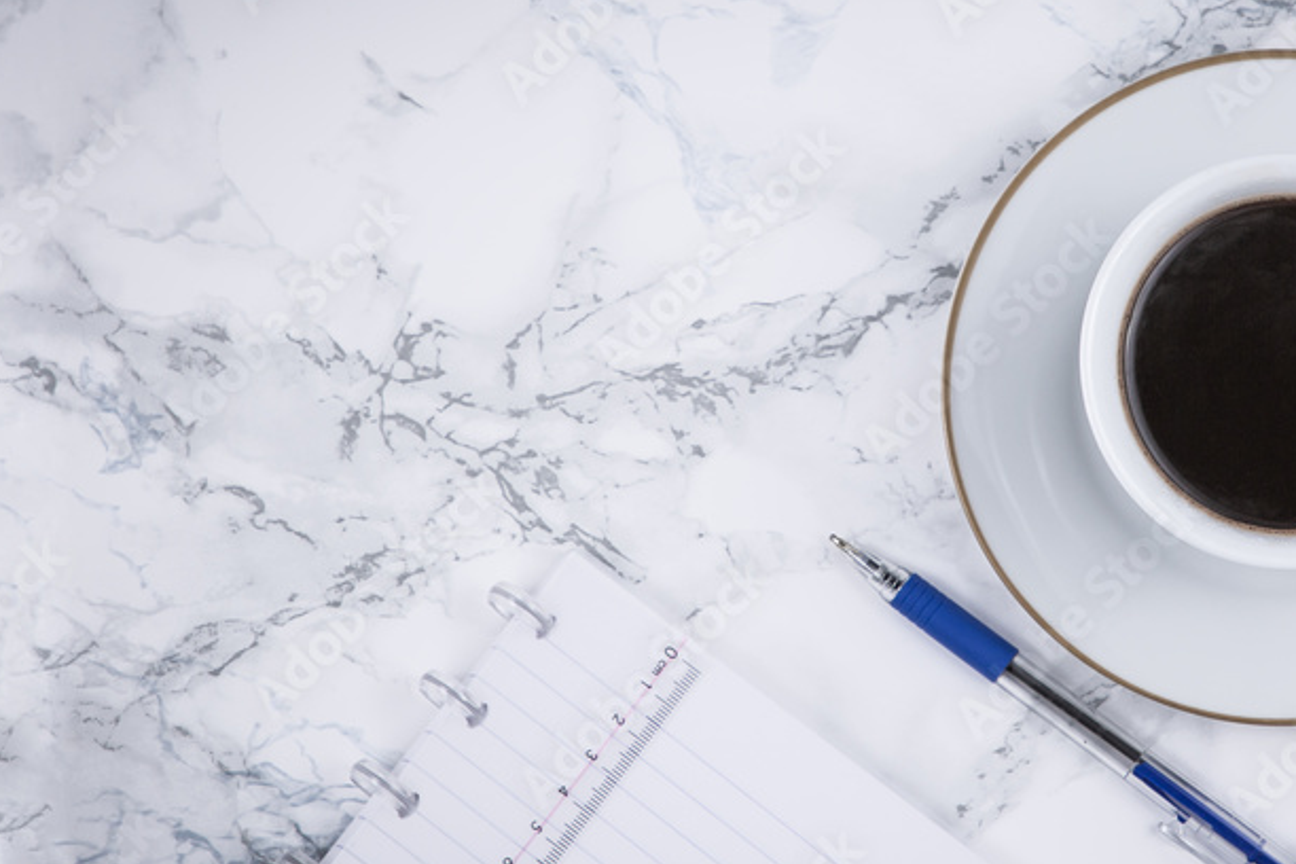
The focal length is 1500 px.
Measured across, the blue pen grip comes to 1.0 cm.
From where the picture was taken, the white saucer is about 33.8 cm away.
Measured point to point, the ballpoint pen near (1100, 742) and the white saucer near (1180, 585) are 4.9 cm apart.
